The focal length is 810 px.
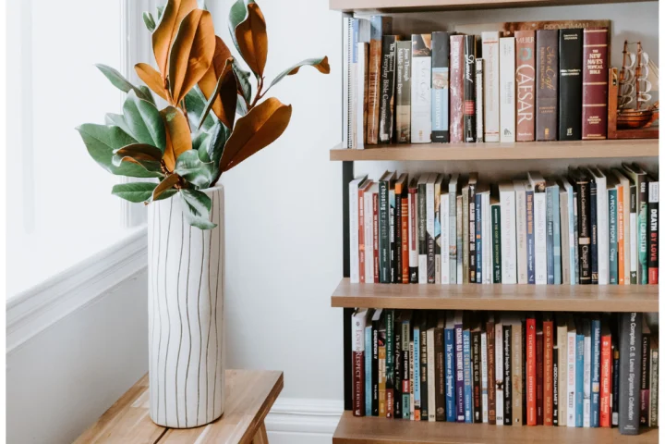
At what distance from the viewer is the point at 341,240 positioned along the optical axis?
221 centimetres

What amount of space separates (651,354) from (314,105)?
1.03 meters

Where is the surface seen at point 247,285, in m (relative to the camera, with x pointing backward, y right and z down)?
(-2.26, -0.24, 0.18)

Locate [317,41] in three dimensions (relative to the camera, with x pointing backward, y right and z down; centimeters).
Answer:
(-213, -4, -47)

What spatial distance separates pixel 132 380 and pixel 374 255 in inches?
25.2

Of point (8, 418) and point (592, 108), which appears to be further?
point (592, 108)

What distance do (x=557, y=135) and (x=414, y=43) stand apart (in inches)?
15.4

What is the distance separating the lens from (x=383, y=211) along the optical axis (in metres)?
1.93

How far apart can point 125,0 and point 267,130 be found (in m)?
0.67

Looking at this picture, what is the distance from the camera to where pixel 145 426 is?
144 centimetres

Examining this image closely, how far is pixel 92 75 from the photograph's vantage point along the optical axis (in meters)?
1.76

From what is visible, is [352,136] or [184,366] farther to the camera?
[352,136]

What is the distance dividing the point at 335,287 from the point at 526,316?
1.73ft

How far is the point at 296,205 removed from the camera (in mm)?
2211

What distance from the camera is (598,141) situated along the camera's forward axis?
1815 mm

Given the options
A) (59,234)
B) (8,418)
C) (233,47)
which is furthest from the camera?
(233,47)

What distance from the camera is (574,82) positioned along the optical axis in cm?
183

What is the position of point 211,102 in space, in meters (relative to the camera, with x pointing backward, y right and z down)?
(-1.31, -0.19, -0.19)

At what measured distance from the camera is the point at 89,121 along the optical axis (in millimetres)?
1755

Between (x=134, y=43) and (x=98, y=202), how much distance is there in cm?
38

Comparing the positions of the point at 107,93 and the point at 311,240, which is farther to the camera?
the point at 311,240

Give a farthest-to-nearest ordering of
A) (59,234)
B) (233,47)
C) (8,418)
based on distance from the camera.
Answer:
(233,47) → (59,234) → (8,418)

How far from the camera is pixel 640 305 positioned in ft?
5.79
